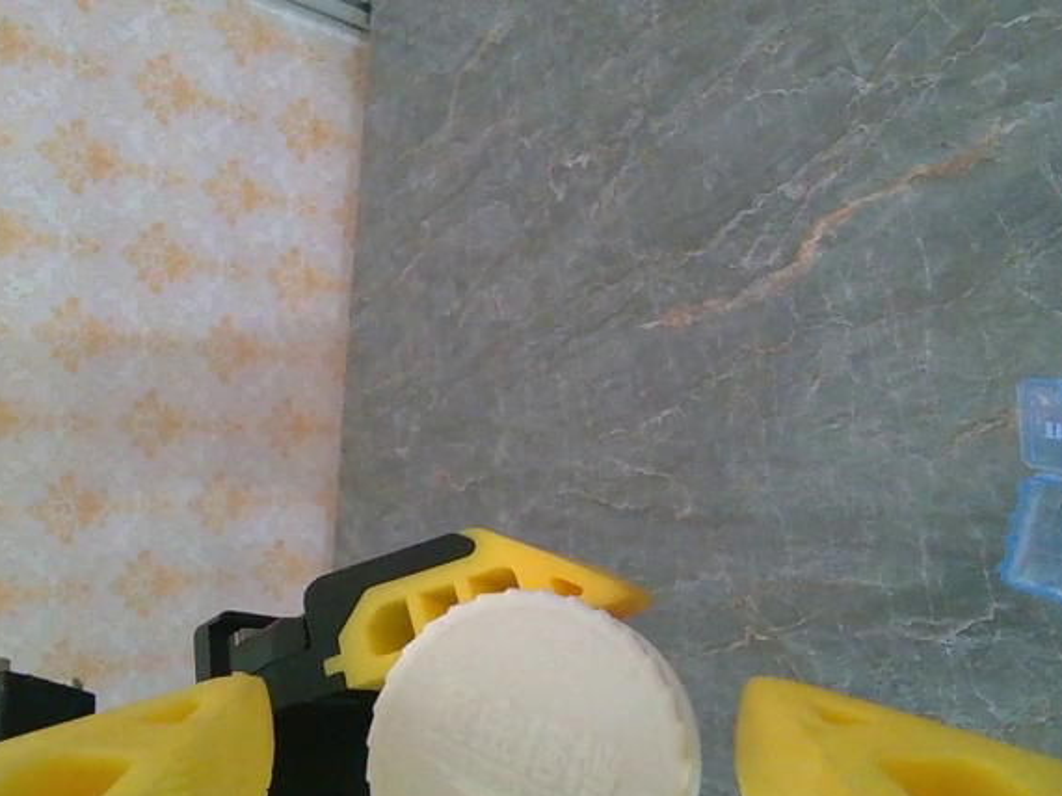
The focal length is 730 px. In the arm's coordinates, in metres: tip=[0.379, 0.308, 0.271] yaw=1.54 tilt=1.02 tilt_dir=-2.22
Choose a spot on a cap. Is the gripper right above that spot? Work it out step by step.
Cap: at (532, 744)
Going straight down, the gripper lands at: (505, 713)
Gap right in the image ≈ 0.005 m
Gap up in the image ≈ -0.002 m
Image right, in the arm's axes = (cos(yaw), sin(yaw)) = (cos(1.54), sin(1.54)) = (0.031, 1.000)
Image up, in the arm's axes = (-sin(yaw), cos(yaw)) = (-1.000, 0.031)
Move = gap right × image right + gap up × image up = 0.005 × (0.031, 1.000) + (-0.002) × (-1.000, 0.031) = (0.002, 0.005) m
Target = tip + move = (0.379, 0.308) + (0.002, 0.005) = (0.381, 0.313) m
Length of the move = √(0.002² + 0.005²) = 0.005 m
Lined up (within 0.02 m)? 0.005 < 0.02, so yes
